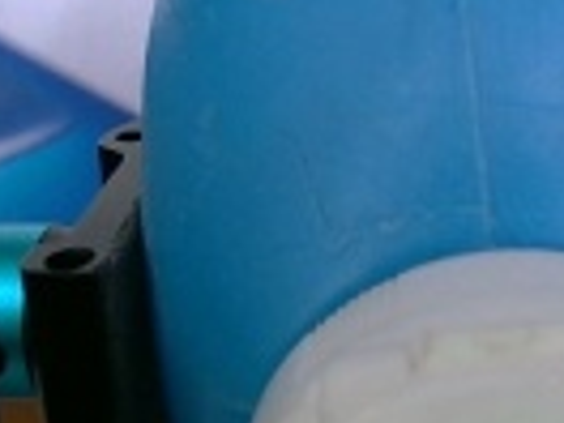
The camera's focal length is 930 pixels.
1. I'm checking: pixel x=267, y=267 further than 3 cm from the camera?
yes
2. I'm checking: pixel x=480, y=27 further than 4.1 cm from the camera?
yes
3. I'm checking: pixel x=284, y=399 further than 3 cm from the camera?
yes
4. I'm checking: pixel x=412, y=207 further than 20 cm from the camera?
no
5. I'm checking: pixel x=301, y=36 further than 10 cm from the camera?
no
